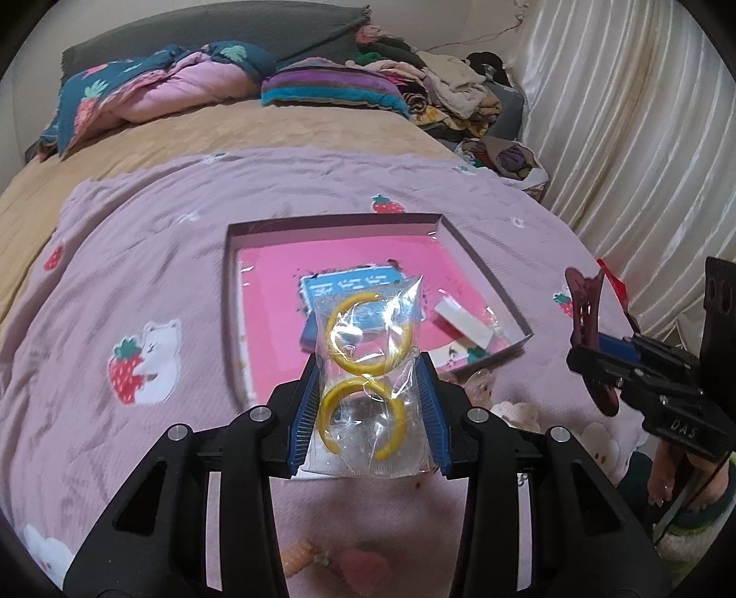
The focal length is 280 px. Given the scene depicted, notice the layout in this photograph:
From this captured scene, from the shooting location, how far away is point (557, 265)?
448mm

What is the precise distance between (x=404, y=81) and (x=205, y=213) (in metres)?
1.454

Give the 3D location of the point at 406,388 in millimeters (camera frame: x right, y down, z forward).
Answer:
(16, 39, 110)

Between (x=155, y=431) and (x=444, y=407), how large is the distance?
23.3cm

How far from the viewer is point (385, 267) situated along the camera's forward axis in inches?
13.84

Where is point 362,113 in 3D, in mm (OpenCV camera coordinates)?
(-19, -685, 924)

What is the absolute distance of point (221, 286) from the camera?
24.1 centimetres

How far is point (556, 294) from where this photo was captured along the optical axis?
393mm

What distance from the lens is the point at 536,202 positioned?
613mm

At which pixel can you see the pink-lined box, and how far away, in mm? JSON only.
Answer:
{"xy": [331, 230], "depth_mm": 362}

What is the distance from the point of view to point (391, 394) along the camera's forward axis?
106 millimetres

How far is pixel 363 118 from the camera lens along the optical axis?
34.14 inches

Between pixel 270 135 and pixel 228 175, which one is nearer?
pixel 228 175

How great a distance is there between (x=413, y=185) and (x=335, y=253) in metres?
0.268

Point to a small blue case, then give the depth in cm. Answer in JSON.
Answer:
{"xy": [308, 336], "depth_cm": 24.0}

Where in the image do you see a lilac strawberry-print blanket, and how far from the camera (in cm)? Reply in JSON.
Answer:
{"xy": [138, 276], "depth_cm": 25.7}

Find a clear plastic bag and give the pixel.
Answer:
[368, 364]

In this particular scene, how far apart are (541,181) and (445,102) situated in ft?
2.368

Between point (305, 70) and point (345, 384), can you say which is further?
point (305, 70)

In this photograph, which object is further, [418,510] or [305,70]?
[305,70]

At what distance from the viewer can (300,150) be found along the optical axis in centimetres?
55.6

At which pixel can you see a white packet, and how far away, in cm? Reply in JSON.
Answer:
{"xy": [465, 324], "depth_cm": 29.0}

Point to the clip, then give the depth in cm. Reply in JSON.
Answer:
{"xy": [587, 318], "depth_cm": 13.2}
